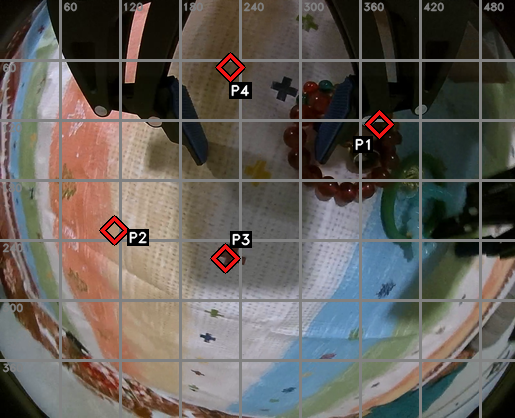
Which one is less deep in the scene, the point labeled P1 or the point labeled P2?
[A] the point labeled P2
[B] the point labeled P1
[B]
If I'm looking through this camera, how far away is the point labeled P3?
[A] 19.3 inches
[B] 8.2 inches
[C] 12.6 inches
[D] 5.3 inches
[D]
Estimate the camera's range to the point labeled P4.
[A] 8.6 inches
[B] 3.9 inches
[B]
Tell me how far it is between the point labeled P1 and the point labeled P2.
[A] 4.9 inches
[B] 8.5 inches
[B]
